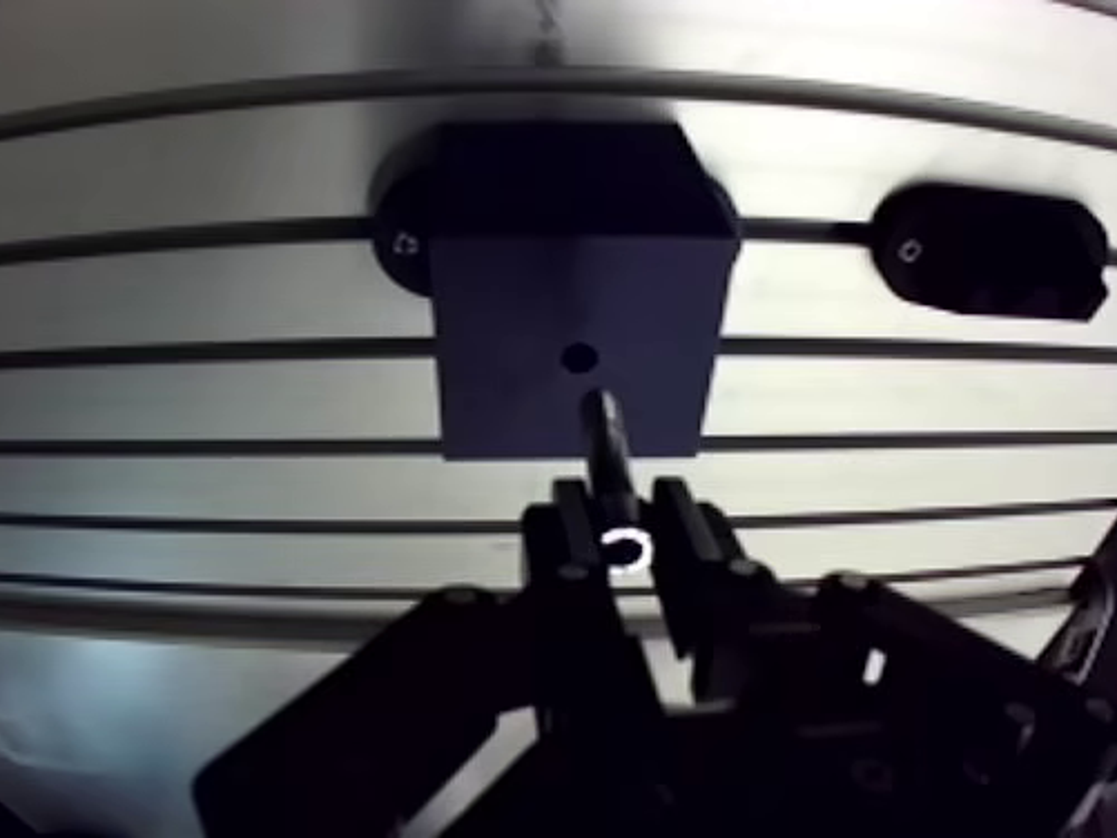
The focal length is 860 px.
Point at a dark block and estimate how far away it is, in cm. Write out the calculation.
Location: (585, 226)
Opposite edges: (433, 290), (725, 290)
Size in pixels = 725 - 433 = 292 px
Physical size ≈ 7.3 cm
Depth = focal length * physical size / size in pixels = 860 * 7.3 / 292 = 21.5 cm
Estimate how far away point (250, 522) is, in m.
0.384
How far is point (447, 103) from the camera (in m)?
0.245
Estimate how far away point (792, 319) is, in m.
0.295
